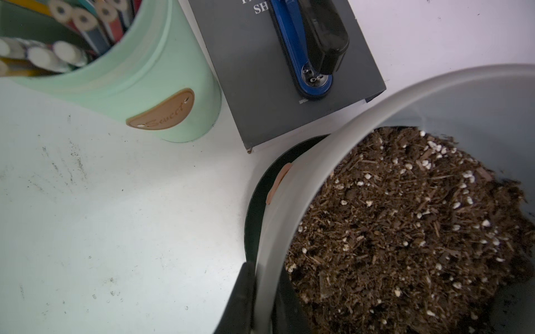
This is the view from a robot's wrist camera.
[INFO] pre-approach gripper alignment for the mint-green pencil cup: 0.071 m to the left; 0.077 m up.
